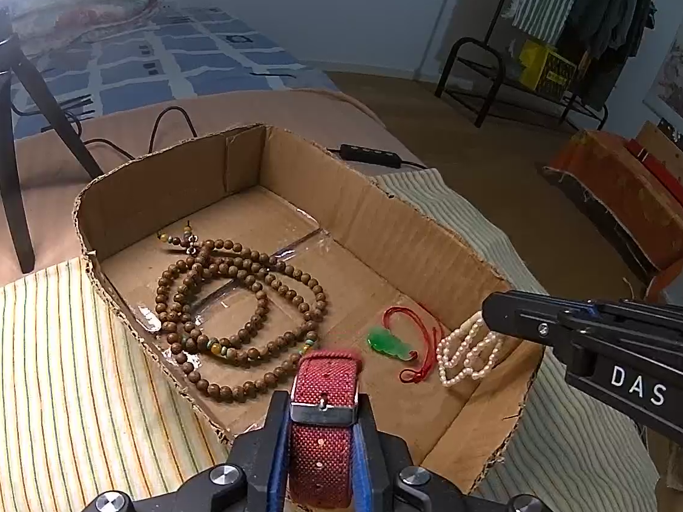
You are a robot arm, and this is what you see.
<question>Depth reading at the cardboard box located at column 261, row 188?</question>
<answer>30.7 cm</answer>
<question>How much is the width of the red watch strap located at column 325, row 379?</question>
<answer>1.7 cm</answer>
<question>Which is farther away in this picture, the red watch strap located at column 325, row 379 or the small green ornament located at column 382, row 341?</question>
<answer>the small green ornament</answer>
